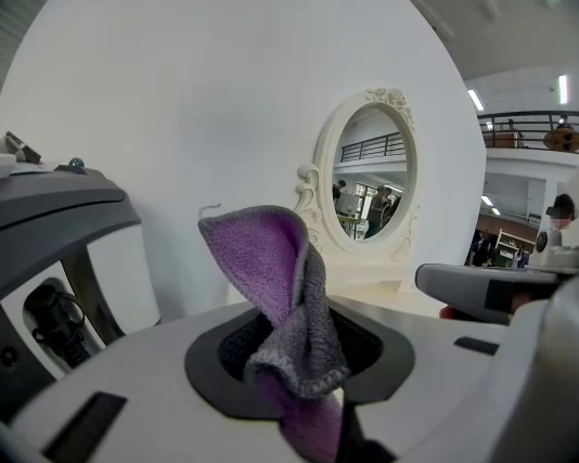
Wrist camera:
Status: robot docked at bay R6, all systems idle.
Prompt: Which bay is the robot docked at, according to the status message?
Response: Bay R6

Prompt: Distance from the surface at (166, 134) to the purple cloth at (272, 269)?
Response: 539 mm

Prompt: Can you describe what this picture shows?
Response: A purple and grey cloth is held up in front of the camera, with a white wall and an ornate oval mirror behind it in a large indoor space.

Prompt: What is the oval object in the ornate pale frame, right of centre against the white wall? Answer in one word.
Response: Mirror

Prompt: What's the straight distance from the surface at (362, 100) over to the surface at (333, 124)?
Response: 169 mm

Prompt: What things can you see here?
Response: A two-tone cloth, an ornate framed mirror, a white wall, grey and black equipment, ceiling lights and an upper-level railing.

